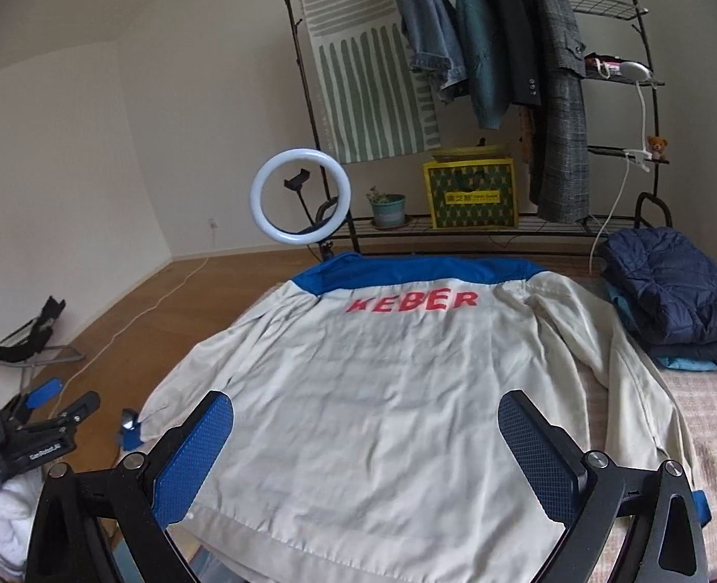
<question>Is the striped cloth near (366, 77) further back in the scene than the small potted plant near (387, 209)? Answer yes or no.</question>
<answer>No.</answer>
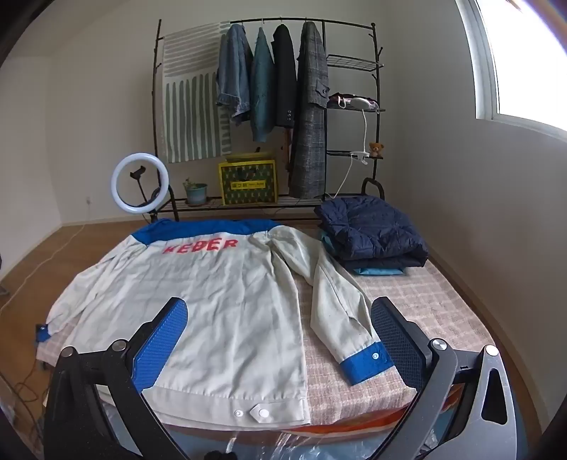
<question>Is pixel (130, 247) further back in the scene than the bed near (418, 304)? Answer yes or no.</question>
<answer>Yes.</answer>
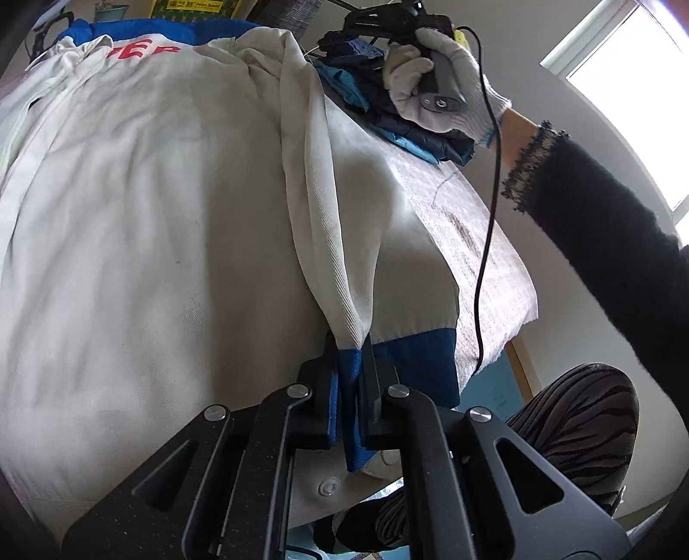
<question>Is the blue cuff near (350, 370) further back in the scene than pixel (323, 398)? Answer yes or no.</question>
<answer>Yes.</answer>
